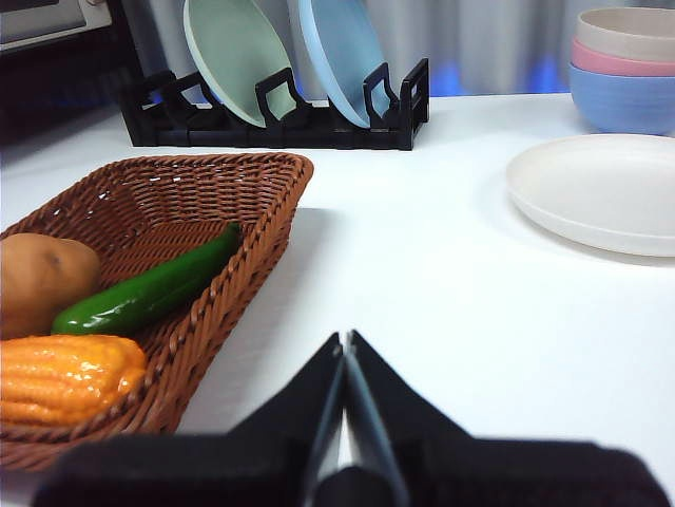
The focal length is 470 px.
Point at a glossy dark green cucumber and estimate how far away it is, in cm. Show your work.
Location: (149, 290)
Opposite edges: (143, 273), (166, 317)
Size in pixels = sqrt((166 - 143)^2 + (317 - 273)^2) = 50 px
Real size: about 3.1 cm
Depth = focal length * real size / size in pixels = 470 * 3.1 / 50 = 29.1 cm
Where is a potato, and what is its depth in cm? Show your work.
Location: (42, 277)
Opposite edges: (50, 237), (50, 326)
Size in pixels = 326 - 237 = 89 px
Real size: about 5.4 cm
Depth = focal length * real size / size in pixels = 470 * 5.4 / 89 = 28.5 cm
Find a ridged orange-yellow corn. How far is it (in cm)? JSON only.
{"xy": [63, 378], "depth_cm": 21.9}
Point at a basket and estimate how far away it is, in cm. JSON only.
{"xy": [265, 226], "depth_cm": 29.9}
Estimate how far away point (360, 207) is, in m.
0.46
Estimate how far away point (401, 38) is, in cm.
72.5
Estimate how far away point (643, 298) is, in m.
0.30
